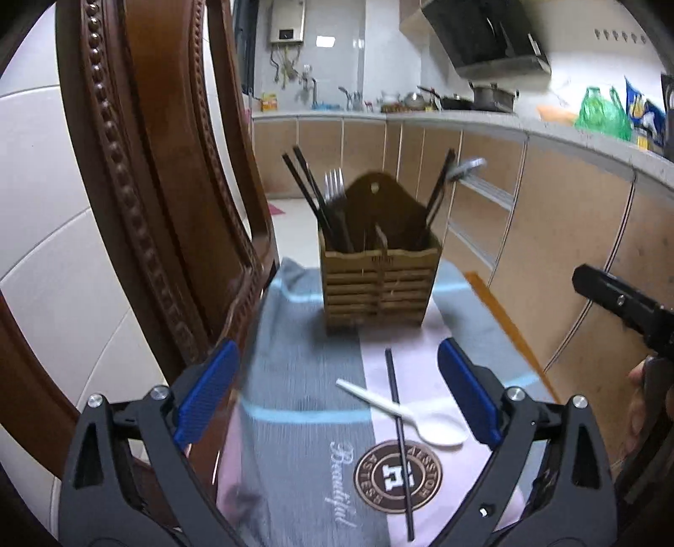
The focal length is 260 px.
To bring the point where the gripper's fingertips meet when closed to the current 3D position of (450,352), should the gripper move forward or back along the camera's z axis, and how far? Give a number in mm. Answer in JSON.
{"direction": "back", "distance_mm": 32}

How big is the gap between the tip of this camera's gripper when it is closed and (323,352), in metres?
0.205

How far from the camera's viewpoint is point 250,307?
284 millimetres

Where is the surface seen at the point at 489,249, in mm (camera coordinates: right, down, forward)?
(568, -69, 849)

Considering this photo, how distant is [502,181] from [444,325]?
0.683 meters

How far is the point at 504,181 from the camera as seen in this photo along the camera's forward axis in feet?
2.367

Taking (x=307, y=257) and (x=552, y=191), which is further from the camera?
(x=307, y=257)

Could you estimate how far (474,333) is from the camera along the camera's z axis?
13.03 inches

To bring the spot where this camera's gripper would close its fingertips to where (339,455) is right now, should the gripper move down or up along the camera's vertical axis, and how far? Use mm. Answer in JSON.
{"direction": "down", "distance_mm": 148}

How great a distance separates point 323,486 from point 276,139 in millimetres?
2255

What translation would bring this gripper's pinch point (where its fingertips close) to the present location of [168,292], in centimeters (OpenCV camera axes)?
(-11.2, -1.8, 1.5)

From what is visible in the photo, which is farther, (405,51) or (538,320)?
(405,51)

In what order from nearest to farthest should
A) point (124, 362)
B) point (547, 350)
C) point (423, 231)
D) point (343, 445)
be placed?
point (343, 445) → point (423, 231) → point (124, 362) → point (547, 350)

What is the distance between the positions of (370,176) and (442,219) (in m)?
1.038

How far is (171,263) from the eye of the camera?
15.6 cm

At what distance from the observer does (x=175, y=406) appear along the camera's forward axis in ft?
0.207

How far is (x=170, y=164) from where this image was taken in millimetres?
158

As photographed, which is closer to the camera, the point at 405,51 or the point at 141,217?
the point at 141,217

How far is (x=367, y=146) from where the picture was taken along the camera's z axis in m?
2.044

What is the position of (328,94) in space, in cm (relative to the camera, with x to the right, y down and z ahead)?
(-8.3, -171.3, 213.8)

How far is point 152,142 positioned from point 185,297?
118 millimetres

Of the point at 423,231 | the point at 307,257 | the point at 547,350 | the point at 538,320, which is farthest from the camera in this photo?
the point at 307,257

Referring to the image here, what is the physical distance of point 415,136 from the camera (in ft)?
4.646

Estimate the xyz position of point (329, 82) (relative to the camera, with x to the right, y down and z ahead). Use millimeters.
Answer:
(-75, -1832, 2079)

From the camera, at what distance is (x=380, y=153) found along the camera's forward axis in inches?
82.09

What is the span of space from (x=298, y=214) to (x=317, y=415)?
1796 millimetres

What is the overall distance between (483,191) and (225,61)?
0.936m
